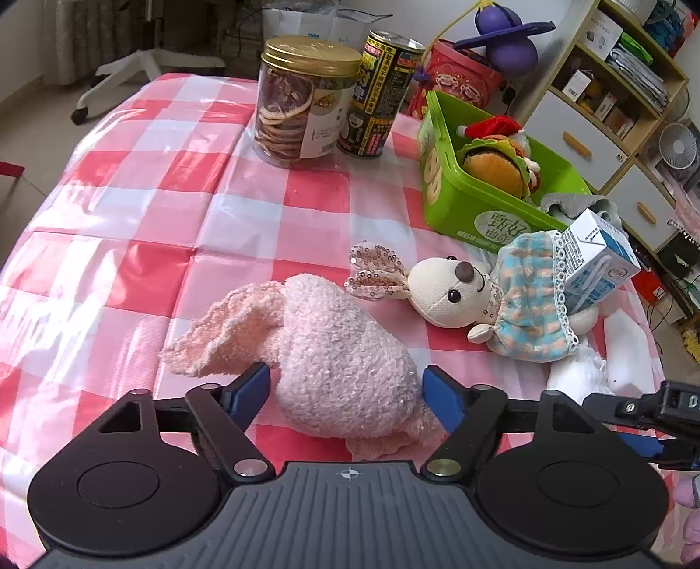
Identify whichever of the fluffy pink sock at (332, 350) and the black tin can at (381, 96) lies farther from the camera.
the black tin can
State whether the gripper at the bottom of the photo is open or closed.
open
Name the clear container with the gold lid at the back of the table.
a jar of cookies
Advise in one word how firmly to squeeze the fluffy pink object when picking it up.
Gently
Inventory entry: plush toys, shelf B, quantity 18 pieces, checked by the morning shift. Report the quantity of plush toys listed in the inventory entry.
The entry lists 18 pieces.
